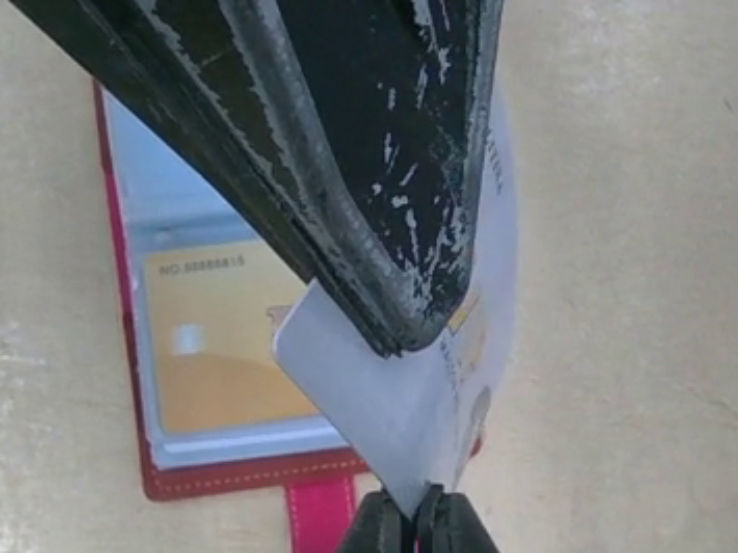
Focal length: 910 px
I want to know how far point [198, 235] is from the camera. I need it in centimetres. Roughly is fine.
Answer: 27 centimetres
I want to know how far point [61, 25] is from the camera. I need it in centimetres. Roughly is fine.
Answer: 10 centimetres
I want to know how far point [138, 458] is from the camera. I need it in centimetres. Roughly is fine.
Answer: 28 centimetres
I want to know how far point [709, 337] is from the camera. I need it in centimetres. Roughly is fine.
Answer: 29 centimetres
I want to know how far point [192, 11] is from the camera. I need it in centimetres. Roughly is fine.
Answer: 8 centimetres
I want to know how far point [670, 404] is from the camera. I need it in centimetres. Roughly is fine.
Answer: 29 centimetres
